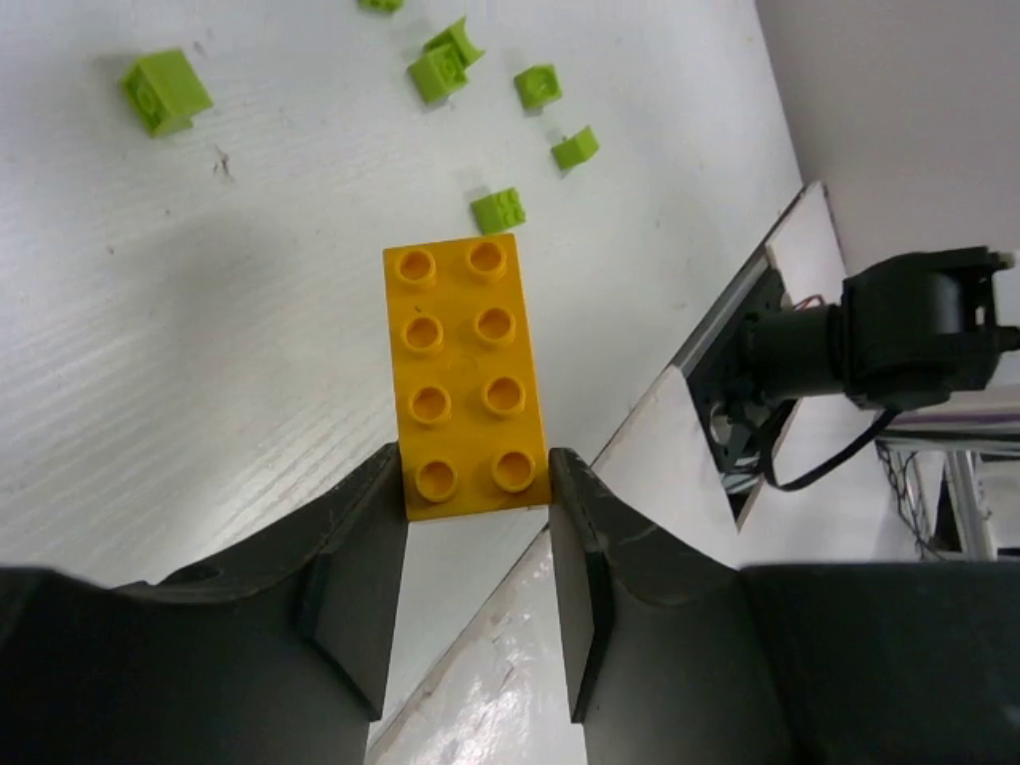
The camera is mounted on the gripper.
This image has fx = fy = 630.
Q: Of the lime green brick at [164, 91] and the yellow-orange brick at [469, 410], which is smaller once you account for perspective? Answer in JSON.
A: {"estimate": "lime green brick"}
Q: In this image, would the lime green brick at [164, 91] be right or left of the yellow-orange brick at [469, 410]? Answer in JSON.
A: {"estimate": "left"}
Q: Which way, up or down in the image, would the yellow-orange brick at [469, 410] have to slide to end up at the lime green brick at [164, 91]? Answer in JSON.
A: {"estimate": "up"}
